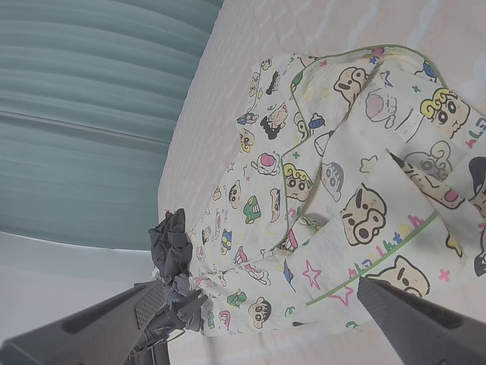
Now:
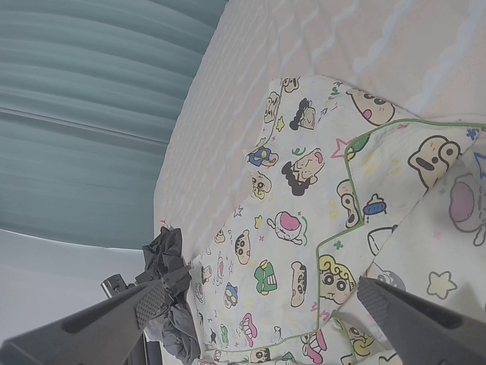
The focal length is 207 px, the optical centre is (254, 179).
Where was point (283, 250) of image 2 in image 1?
[264, 183]
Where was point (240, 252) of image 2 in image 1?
[233, 199]
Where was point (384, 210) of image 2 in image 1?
[323, 124]
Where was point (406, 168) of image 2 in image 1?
[333, 92]
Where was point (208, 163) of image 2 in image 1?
[207, 143]
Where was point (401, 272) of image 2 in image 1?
[339, 161]
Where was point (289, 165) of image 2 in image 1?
[266, 118]
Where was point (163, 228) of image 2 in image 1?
[168, 213]
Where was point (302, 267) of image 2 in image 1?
[278, 191]
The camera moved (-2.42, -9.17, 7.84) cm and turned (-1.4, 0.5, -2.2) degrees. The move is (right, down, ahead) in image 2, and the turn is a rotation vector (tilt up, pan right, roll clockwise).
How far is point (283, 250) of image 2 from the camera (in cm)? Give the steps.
Match in image 1: (264, 183)
Lens distortion: small
Without the rotation = (264, 183) rotated by (1.4, -0.5, 2.2) degrees = (262, 178)
Disparity in y = 178 − 250 = -72 px
Pixels from centre = 178 − 179 = -1 px
Depth = (focal length × move down − pixels from centre × move ahead) / disparity = (207 × (-9.17) − (-1) × 7.84) / (-72) = (-1898.19 − (-7.84)) / (-72) = -1890.35 / (-72) = 26.3 cm
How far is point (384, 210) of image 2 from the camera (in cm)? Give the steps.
Match in image 1: (323, 124)
Lens distortion: too large to triangulate
Depth ≈ 15.1 cm
